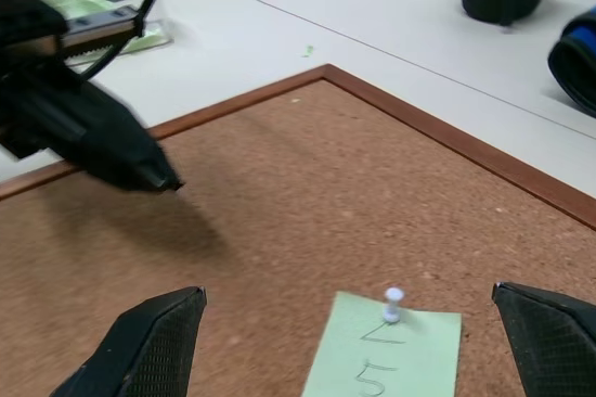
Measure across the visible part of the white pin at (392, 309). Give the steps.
Actual size ≈ 1.4 cm
Edges: (391, 323), (395, 288)
Size in pixels = √((395 - 391)² + (323 - 288)²) = 35 px
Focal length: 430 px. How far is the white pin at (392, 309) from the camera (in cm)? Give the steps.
Distance = focal length × actual size / size in pixels = 430 × 1.4 / 35 = 17.2 cm
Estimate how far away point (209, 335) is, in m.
0.17
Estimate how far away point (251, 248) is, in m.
0.20
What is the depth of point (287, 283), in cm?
18.7
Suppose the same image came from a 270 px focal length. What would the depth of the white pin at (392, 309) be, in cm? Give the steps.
Distance = focal length × actual size / size in pixels = 270 × 1.4 / 35 = 10.8 cm
